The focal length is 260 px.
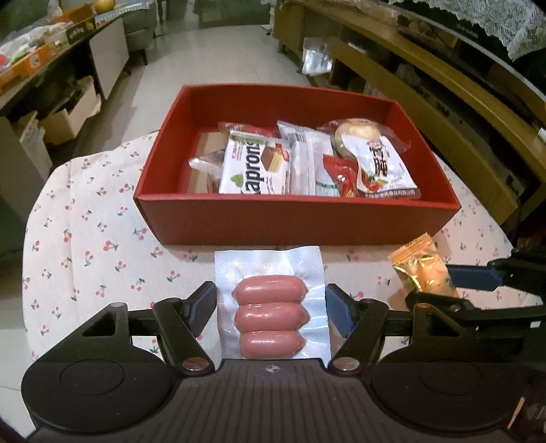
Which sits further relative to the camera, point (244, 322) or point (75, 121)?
point (75, 121)

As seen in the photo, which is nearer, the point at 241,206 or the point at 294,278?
the point at 294,278

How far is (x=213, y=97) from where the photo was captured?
0.282 meters

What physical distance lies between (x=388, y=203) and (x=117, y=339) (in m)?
0.193

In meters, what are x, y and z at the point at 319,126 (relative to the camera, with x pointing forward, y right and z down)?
(0.324, 0.061, -0.140)

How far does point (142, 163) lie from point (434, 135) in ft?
1.597

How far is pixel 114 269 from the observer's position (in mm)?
206

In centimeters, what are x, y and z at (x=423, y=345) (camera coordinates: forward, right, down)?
(6.1, 4.4, 3.4)

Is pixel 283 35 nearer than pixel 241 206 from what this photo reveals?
No

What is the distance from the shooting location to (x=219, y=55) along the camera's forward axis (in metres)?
1.249

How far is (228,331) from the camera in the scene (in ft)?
0.462

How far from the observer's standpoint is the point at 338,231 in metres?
0.215

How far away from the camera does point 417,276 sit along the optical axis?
6.40 inches

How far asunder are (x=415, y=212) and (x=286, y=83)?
107.3 centimetres

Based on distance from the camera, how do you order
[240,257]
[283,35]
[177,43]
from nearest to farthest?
[240,257]
[283,35]
[177,43]

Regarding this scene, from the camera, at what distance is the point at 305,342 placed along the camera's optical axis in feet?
0.445

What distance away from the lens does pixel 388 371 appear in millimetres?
53

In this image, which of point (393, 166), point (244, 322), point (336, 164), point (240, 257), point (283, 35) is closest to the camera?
point (244, 322)

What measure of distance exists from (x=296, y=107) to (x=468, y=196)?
0.960ft

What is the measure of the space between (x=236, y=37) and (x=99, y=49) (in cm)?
125.1

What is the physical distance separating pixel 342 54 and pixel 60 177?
747 mm

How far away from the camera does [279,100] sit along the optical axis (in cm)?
29.0

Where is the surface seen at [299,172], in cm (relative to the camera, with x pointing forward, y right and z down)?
(24.4, 2.5, -5.6)
